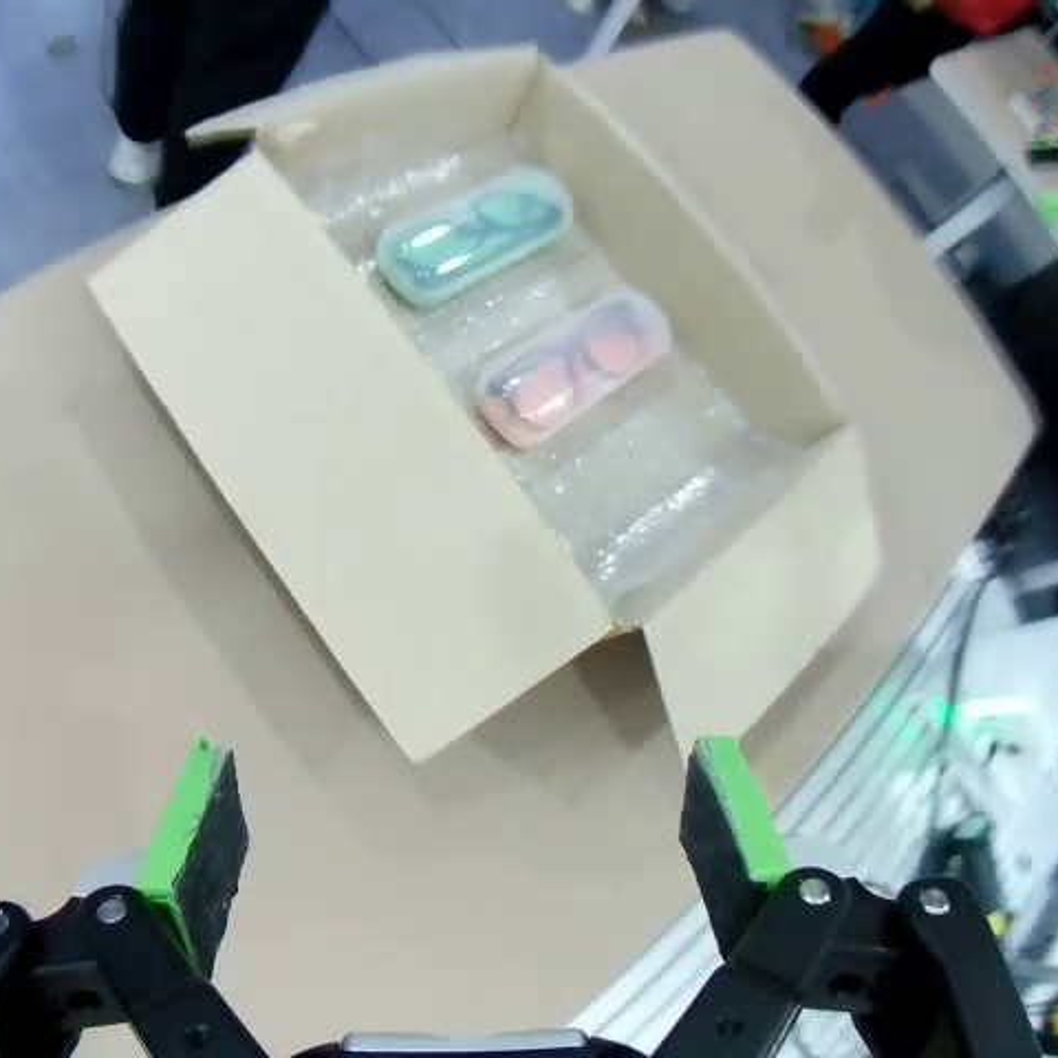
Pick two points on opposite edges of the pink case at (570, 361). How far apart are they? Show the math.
Actual size ≈ 6.2 cm
Opposite edges: (547, 328), (599, 402)
Size in the image = √((599 − 547)² + (402 − 328)²) = 90 px
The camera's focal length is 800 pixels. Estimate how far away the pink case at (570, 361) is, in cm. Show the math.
Distance = focal length × actual size / size in the image = 800 × 6.2 / 90 = 55.1 cm
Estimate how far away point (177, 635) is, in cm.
44.6
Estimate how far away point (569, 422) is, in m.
0.543
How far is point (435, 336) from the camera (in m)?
0.529
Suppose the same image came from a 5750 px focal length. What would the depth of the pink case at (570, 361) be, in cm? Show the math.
Distance = focal length × actual size / size in the image = 5750 × 6.2 / 90 = 396.1 cm
